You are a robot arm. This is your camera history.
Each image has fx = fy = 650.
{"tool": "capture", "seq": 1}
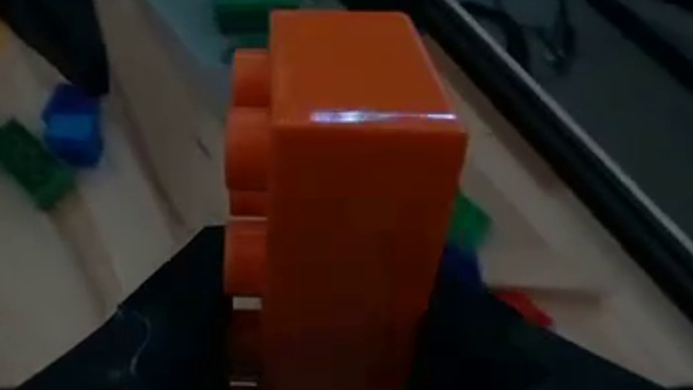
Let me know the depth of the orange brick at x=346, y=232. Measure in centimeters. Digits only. 7.2
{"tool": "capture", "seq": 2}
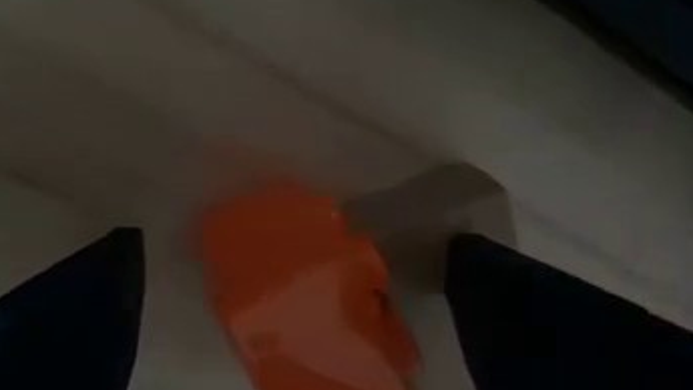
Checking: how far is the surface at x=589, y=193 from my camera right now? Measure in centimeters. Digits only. 12.7
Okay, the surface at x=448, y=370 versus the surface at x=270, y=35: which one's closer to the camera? surface at x=270, y=35
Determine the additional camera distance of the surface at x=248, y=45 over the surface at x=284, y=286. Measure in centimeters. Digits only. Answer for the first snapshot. 42.2
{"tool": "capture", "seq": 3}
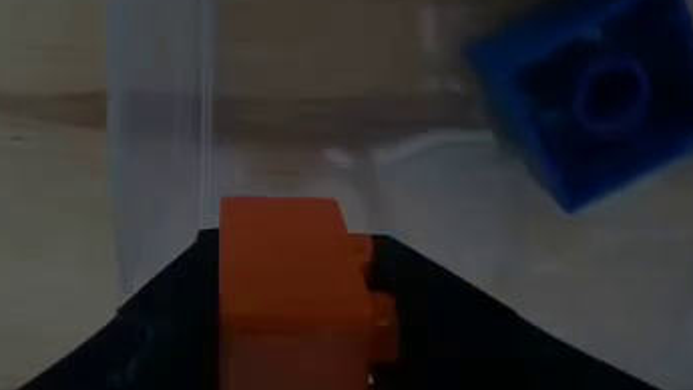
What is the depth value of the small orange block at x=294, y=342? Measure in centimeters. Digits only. 7.8
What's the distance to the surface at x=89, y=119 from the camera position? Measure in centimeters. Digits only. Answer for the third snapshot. 13.8
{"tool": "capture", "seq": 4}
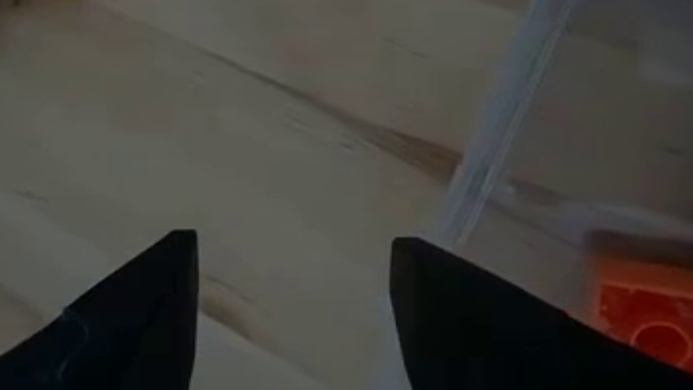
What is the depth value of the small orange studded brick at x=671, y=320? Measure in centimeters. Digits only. 17.5
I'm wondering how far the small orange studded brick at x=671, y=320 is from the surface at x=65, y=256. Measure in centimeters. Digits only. 21.0
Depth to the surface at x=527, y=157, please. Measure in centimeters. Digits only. 20.2
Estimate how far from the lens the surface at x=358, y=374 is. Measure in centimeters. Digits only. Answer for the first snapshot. 8.6
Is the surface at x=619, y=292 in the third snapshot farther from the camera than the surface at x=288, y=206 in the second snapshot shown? Yep.
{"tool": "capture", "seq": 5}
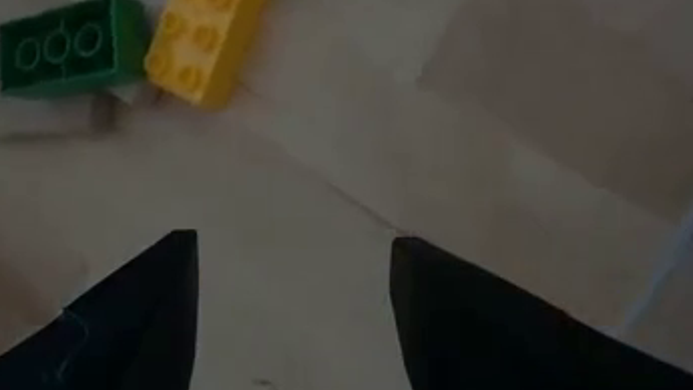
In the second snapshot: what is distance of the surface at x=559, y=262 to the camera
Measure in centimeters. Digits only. 13.1
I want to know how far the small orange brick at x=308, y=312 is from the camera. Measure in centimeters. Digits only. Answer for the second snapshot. 9.1
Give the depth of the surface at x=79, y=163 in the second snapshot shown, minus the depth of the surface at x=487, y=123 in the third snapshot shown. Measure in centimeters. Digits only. -5.2
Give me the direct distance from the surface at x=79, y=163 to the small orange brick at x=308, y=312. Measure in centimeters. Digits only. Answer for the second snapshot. 4.2
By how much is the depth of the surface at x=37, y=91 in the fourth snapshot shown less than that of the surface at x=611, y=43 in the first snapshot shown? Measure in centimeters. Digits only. 146.2
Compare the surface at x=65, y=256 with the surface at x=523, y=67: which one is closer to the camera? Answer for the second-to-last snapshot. surface at x=523, y=67
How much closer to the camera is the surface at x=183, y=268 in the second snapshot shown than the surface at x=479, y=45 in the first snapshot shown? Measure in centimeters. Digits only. 39.5
